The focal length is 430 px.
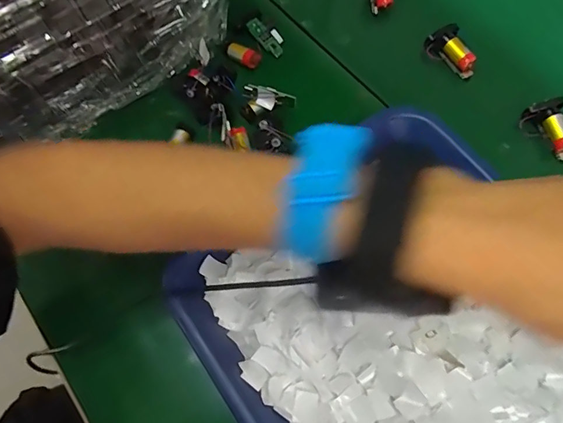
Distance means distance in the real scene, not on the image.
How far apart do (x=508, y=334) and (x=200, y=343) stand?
0.695 ft

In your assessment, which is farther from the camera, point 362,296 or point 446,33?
point 446,33

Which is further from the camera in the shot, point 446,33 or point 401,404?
point 446,33

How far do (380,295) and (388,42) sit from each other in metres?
0.69

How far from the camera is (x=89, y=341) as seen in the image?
0.42 metres

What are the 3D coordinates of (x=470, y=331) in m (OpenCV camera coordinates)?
(0.130, 0.083, 0.296)

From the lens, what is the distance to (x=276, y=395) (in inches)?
11.11

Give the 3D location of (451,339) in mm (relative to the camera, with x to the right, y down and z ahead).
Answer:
(117, 87, 293)

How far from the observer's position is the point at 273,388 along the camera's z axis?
283 mm

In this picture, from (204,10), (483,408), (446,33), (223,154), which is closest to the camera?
(223,154)

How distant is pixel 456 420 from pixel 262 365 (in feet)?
0.42

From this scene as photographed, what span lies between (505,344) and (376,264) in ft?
0.48

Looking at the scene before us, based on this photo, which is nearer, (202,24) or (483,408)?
(483,408)

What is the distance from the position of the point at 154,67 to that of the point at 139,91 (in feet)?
0.09

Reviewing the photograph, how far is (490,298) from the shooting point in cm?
15.5

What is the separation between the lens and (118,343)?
1.406ft

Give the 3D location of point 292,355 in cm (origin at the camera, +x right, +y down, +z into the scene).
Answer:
(0.7, 9.8, 29.3)

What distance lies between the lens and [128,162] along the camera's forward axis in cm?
20.5

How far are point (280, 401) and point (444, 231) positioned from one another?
18.5cm

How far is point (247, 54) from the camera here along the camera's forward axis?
392mm

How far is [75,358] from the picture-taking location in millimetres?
417

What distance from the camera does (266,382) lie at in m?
0.28

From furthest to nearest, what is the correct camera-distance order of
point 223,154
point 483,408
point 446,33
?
point 446,33 > point 483,408 > point 223,154
